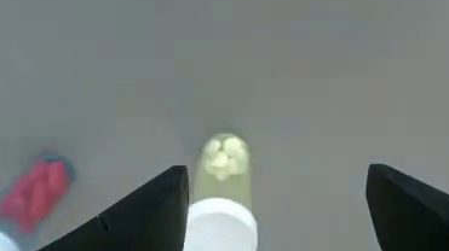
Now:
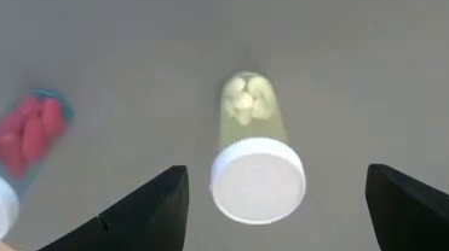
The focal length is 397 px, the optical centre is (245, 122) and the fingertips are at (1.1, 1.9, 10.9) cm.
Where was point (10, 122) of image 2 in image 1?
[20, 186]
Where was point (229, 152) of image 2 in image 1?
[195, 209]
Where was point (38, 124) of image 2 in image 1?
[44, 186]
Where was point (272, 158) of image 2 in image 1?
[229, 218]
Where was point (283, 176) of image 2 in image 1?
[239, 233]
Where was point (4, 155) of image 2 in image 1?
[13, 215]
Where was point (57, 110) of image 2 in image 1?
[61, 173]
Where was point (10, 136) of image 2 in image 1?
[19, 199]
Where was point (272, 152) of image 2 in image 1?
[230, 212]
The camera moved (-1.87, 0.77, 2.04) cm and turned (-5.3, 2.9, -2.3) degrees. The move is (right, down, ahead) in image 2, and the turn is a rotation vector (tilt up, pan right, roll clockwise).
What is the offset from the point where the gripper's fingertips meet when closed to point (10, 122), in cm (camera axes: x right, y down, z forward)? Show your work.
In image 1: (20, 186)
Lens distortion: small
With the camera's turn undone = (20, 186) rotated by (5.3, -2.9, 2.3) degrees = (-7, 141)
Shift in y = 141 − 122 = 19 px
Pixels from centre = 141 − 122 = 19 px
Depth = (focal length × move down − pixels from centre × move ahead) ÷ shift = (397 × 0.77 − 19 × 2.04) ÷ 19 = (305.69 − 38.76) ÷ 19 = 266.93 ÷ 19 = 14.0 cm
Right of the camera ≈ -8.4 cm
Down from the camera ≈ 0.0 cm
From the fingertips = (right, down, depth) − fingertips = (-8.4, 0.0, 14.0) − (1.1, 1.9, 10.9) = (-9.5, -1.9, 3.1) cm
Between the fingers? no
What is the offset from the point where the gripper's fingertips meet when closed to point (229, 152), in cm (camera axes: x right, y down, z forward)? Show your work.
In image 1: (195, 209)
Lens distortion: small
With the camera's turn undone = (195, 209) rotated by (5.3, -2.9, 2.3) degrees = (173, 169)
Shift in x = 173 − 229 = -56 px
Pixels from centre = 173 − 245 = -72 px
Depth = (focal length × move right − pixels from centre × move ahead) ÷ shift = (397 × (-1.87) − (-72) × 2.04) ÷ (-56) = (-742.39 − (-146.88)) ÷ (-56) = -595.51 ÷ (-56) = 10.6 cm
Right of the camera = (x − centre x) × depth ÷ focal length = (229 − 245) × 10.6 ÷ 397 = -0.4 cm
Down from the camera = (y − centre y) × depth ÷ focal length = (152 − 122) × 10.6 ÷ 397 = 0.8 cm
From the fingertips = (right, down, depth) − fingertips = (-0.4, 0.8, 10.6) − (1.1, 1.9, 10.9) = (-1.5, -1.1, -0.3) cm
Between the fingers? maybe
